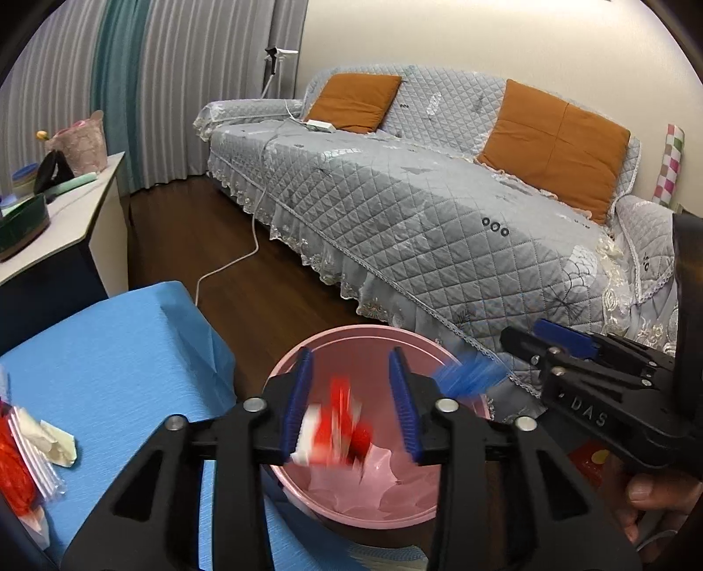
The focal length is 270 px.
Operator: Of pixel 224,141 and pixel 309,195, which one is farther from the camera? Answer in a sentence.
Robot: Of pixel 309,195 and pixel 224,141, the camera is farther from pixel 224,141.
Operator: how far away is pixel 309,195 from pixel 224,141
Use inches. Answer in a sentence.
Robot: In the real scene, pixel 224,141 and pixel 309,195 are separated by 31.5 in, point to point.
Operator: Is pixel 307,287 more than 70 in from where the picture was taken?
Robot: No
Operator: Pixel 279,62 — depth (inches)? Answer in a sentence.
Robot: Pixel 279,62 is at a depth of 58.6 in.
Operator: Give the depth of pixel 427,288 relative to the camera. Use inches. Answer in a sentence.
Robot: Looking through the camera, pixel 427,288 is about 20.1 in away.
